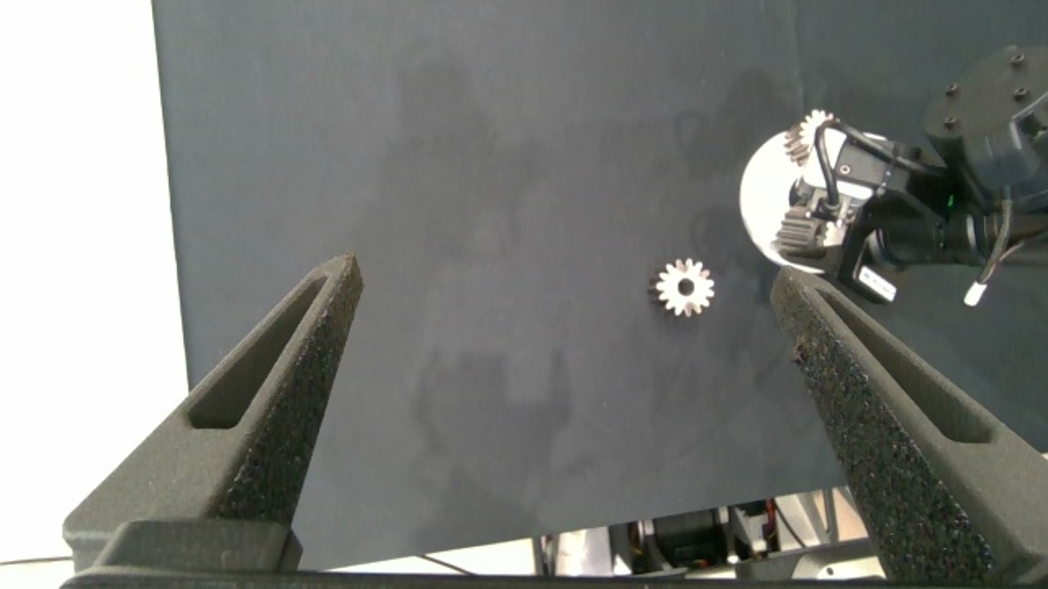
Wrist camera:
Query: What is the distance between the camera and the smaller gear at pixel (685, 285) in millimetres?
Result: 470
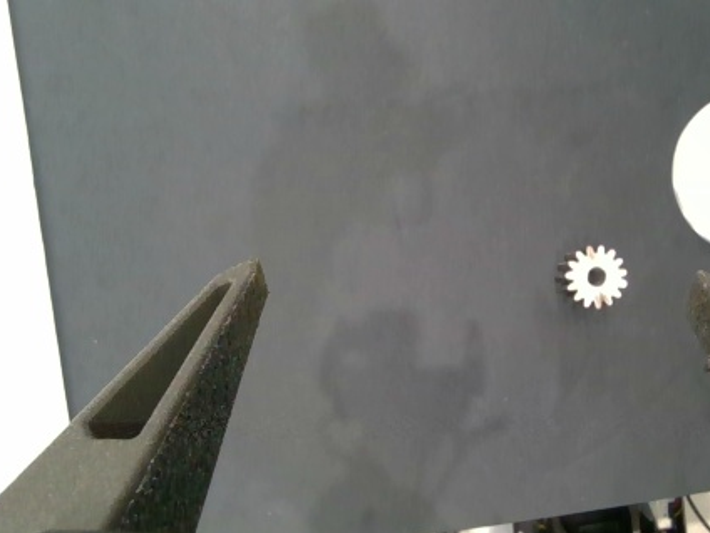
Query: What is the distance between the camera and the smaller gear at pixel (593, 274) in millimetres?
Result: 445
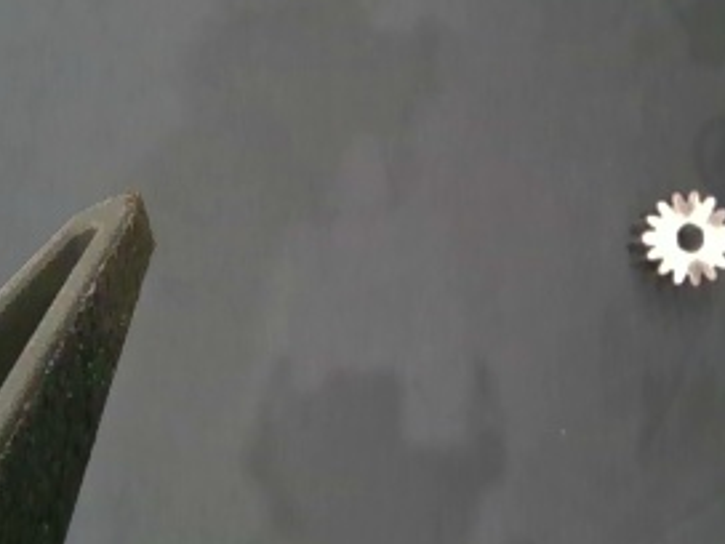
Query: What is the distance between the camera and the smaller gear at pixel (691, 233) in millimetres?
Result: 470
